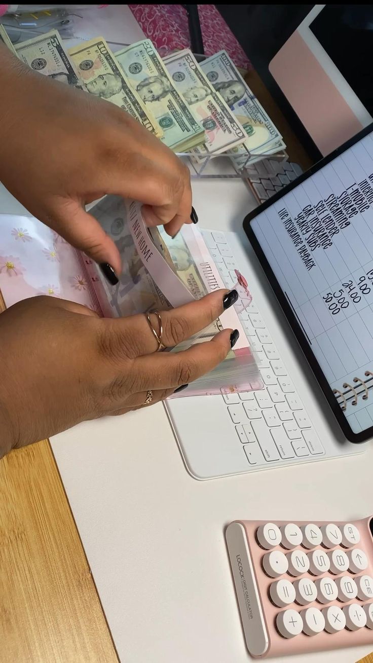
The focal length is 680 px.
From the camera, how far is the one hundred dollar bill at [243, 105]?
851 mm
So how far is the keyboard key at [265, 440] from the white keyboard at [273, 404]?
45 mm
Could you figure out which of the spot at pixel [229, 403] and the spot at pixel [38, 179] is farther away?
the spot at pixel [229, 403]
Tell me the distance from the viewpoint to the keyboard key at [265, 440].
654 mm
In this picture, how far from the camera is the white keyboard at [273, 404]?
683 mm
